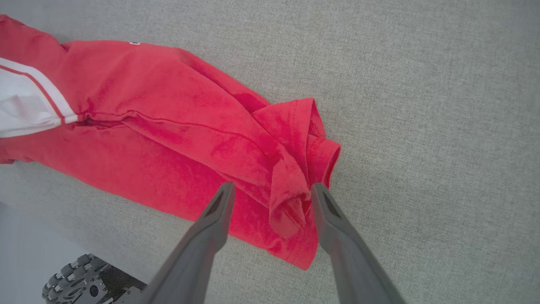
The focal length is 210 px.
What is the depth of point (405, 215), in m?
0.161
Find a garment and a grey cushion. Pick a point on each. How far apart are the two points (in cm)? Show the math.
Garment: at (122, 112), depth ≈ 18.8 cm
Grey cushion: at (417, 70), depth ≈ 17.1 cm
Difference in the image plane ≈ 26.0 cm
Depth difference = 18.8 − 17.1 = 1.7 cm
Total distance = √(difference in the image plane² + depth difference²) = √(26.0² + 1.7²) = 26.1 cm
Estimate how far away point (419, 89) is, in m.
0.168
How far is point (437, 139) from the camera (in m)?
0.162
